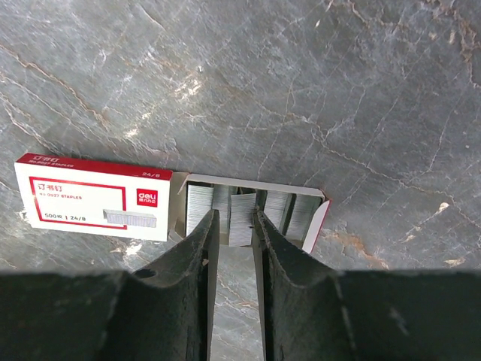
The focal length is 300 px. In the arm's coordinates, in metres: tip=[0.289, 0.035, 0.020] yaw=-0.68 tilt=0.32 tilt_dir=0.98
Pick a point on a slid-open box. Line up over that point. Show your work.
Slid-open box: at (71, 195)
Spot straight below the gripper: (235, 208)
Error right in the picture ≈ -0.079 m
Error up in the picture ≈ 0.015 m
Picture right, in the arm's axes = (cos(yaw), sin(yaw)) = (cos(-0.68), sin(-0.68)) = (0.778, -0.629)
Picture up, in the arm's axes = (-sin(yaw), cos(yaw)) = (0.629, 0.778)
Move = error right * picture right + error up * picture up = -0.079 * (0.778, -0.629) + 0.015 * (0.629, 0.778) = (-0.052, 0.061) m
Goal = tip + move = (0.289, 0.035) + (-0.052, 0.061) = (0.237, 0.096) m
Distance to move = sqrt((-0.052)^2 + 0.061^2) = 0.080 m
Lined up before moving (within 0.02 m)? 0.080 >= 0.02, so no
